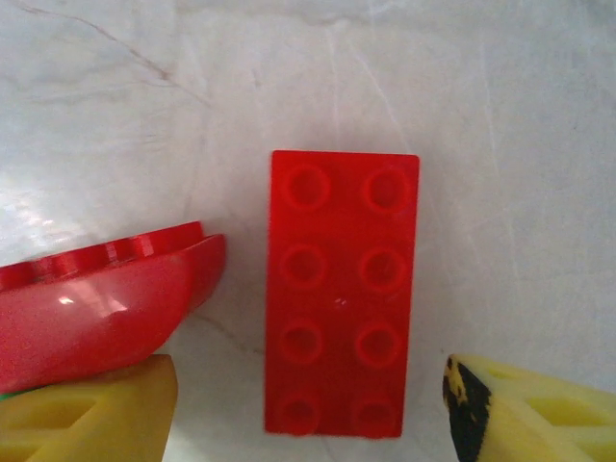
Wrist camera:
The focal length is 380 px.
between the table at (500, 115) and the spot at pixel (84, 281) which is further from camera
Tell me briefly. Probably the table at (500, 115).
What distance is the red eight-stud brick at (342, 289) from the camera at? Tell me briefly. Around 8.0 cm.
Need depth of the spot at pixel (495, 398) from the camera. Tell me briefly. Depth: 6.9 cm.
Need the closer of the spot at pixel (586, 189) and the spot at pixel (89, 291) to the camera. Tell me briefly. It's the spot at pixel (89, 291).
Find the depth of the spot at pixel (457, 419). Tell me briefly. The camera is 8.6 cm from the spot at pixel (457, 419).
Is the spot at pixel (159, 184) less than 20 cm out from the lens? Answer yes or no. yes
